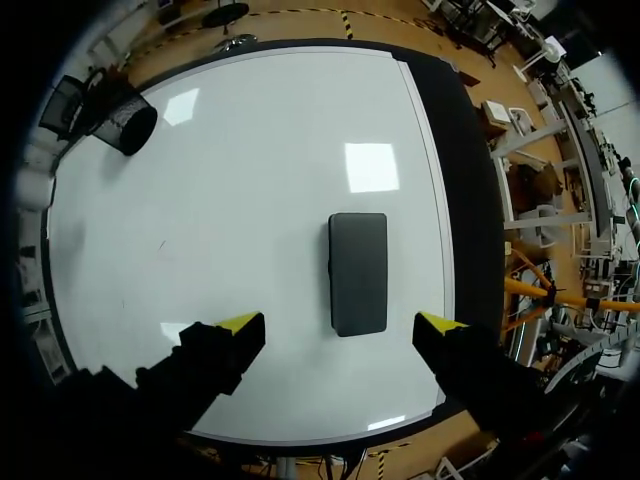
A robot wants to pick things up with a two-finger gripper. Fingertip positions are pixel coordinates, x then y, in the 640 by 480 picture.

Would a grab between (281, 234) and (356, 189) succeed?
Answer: No

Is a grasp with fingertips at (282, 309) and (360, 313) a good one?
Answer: No

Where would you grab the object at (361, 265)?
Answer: [[313, 271], [390, 271]]

